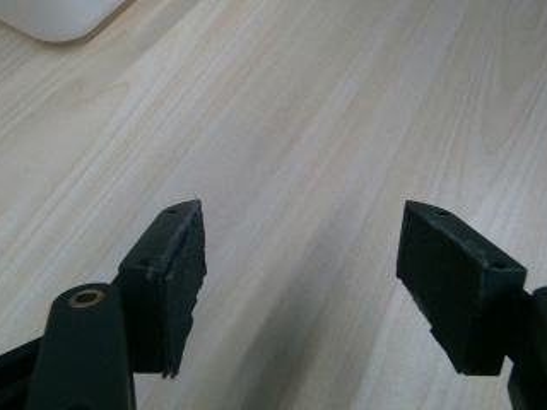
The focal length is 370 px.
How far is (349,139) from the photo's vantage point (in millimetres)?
173

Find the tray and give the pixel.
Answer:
[45, 14]

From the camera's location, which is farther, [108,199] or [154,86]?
[154,86]

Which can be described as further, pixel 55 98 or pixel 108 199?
pixel 55 98

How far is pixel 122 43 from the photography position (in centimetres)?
19.2

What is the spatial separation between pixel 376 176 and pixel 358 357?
0.251ft

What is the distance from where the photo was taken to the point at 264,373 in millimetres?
131

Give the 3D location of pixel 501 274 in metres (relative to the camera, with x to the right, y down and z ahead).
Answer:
(0.043, 0.013, 0.069)

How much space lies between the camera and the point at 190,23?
20.0cm

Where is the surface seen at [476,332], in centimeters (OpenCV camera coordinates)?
(4.0, 2.5, 7.2)

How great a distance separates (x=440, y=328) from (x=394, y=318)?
0.060 m

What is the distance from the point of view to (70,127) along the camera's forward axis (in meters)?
0.170

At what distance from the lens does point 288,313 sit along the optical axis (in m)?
0.140

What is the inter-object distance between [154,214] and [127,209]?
0.012 metres

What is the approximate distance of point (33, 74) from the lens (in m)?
0.182

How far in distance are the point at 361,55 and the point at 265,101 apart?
6.0 cm

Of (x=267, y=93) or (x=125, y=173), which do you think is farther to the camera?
(x=267, y=93)

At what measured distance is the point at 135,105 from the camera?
17.6 cm
